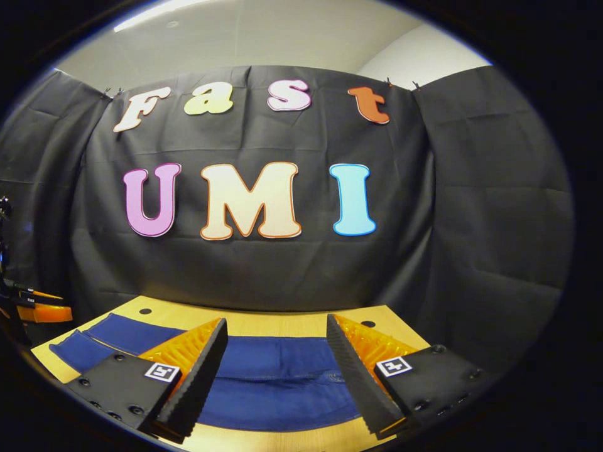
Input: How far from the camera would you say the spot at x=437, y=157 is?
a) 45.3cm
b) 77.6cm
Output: b)
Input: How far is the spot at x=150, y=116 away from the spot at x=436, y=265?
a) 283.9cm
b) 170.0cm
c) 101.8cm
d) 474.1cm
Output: b)
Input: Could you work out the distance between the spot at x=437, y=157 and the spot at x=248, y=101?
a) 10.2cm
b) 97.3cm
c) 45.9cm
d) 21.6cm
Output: b)
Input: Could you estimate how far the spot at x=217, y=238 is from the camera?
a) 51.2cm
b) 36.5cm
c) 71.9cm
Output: c)
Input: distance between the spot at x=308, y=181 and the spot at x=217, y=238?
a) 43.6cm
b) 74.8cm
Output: a)
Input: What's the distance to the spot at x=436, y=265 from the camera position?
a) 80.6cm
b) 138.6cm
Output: a)
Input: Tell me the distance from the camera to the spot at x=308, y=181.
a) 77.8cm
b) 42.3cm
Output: a)
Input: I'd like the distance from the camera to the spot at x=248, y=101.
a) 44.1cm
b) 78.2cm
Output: b)
